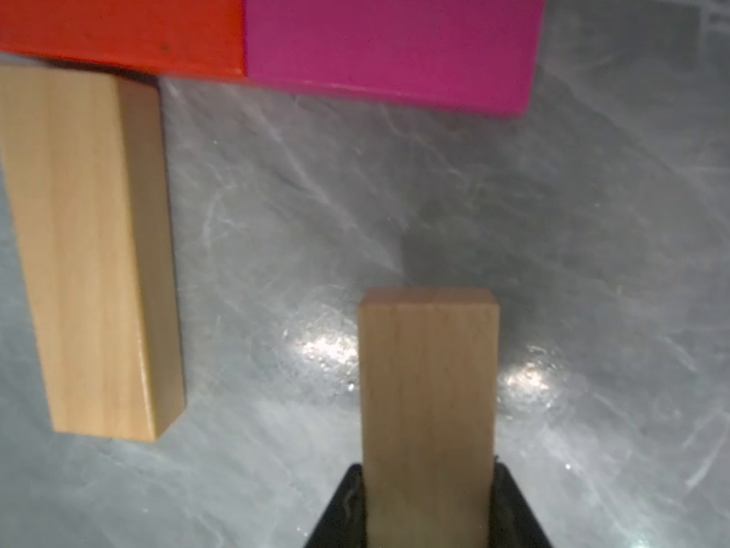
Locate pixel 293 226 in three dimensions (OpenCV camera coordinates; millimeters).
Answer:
(-19, -12, 104)

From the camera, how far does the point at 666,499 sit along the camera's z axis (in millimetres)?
107

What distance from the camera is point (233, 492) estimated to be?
131 millimetres

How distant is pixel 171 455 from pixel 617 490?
14.5 centimetres

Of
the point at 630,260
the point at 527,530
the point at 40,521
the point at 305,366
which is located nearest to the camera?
the point at 527,530

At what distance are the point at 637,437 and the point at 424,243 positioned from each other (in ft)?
0.285

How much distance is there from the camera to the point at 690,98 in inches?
3.13

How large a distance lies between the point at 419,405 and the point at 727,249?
0.296 feet

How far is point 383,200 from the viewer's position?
0.321 ft

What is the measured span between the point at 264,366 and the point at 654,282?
0.374 feet

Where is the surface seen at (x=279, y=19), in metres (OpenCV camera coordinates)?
(-0.017, -0.049, 0.079)

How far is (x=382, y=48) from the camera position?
0.255 ft

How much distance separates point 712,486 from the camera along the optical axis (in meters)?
0.103

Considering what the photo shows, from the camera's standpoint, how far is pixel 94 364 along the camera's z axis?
10.8 centimetres

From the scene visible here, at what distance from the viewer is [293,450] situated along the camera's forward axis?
12.3 cm

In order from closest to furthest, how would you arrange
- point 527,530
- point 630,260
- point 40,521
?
point 527,530 → point 630,260 → point 40,521

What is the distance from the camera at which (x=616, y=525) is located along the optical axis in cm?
11.2

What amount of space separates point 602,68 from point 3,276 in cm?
17.3

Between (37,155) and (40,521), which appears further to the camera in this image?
(40,521)

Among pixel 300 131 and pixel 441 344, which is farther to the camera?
pixel 300 131

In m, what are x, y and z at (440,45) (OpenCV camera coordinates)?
(0.016, -0.044, 0.075)

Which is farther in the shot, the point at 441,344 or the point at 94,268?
the point at 94,268

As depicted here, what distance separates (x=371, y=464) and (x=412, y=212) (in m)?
0.057
